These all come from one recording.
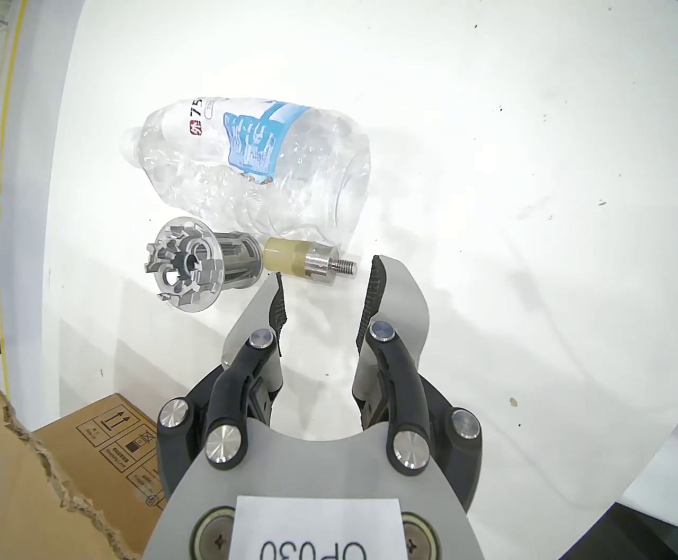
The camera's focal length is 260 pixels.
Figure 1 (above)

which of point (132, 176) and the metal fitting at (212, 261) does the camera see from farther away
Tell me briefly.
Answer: Point (132, 176) lies farther out.
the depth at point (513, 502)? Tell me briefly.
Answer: It's roughly 14.2 centimetres from the lens.
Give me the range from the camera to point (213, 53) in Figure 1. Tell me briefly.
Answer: Close to 19.0 centimetres.
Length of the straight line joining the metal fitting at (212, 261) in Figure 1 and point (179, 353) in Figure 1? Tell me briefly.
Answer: 14.3 centimetres or so.
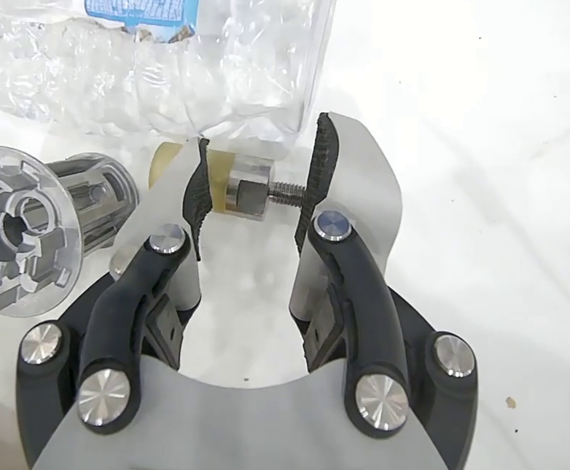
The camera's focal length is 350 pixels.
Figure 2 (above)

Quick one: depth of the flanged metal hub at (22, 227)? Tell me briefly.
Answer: It's roughly 10.6 centimetres from the lens.
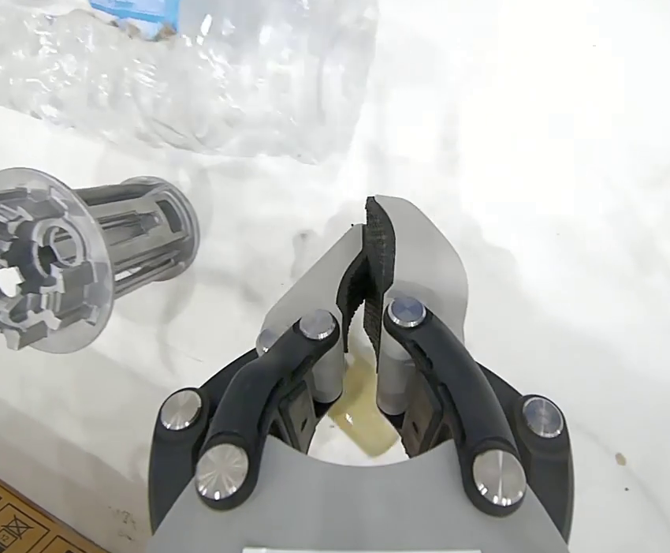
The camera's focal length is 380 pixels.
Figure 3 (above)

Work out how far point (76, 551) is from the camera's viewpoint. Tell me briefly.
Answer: 24.3 centimetres.
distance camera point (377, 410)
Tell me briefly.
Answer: 16.4 centimetres or so.
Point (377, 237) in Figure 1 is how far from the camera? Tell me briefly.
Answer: The depth is 15.9 centimetres.
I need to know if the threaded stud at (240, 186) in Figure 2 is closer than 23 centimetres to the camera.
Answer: Yes.
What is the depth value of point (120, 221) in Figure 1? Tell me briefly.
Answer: Looks like 24.3 centimetres.
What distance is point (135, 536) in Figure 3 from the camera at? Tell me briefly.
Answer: Somewhere near 23.5 centimetres.
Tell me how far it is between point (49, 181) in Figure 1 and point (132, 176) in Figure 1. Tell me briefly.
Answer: Just about 16.7 centimetres.
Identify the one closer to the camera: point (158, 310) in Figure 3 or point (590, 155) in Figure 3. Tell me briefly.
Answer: Point (590, 155) in Figure 3, by the look of it.
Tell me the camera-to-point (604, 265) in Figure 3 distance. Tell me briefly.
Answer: 11.9 centimetres.
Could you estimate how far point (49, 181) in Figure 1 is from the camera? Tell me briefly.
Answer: Roughly 28.8 centimetres from the viewpoint.
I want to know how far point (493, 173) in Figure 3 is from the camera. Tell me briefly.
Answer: It's 11.9 centimetres away.
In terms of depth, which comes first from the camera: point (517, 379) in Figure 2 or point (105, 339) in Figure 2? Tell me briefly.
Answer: Should be point (105, 339) in Figure 2.
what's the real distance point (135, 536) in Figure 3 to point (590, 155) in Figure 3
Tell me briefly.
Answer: ~29.4 centimetres
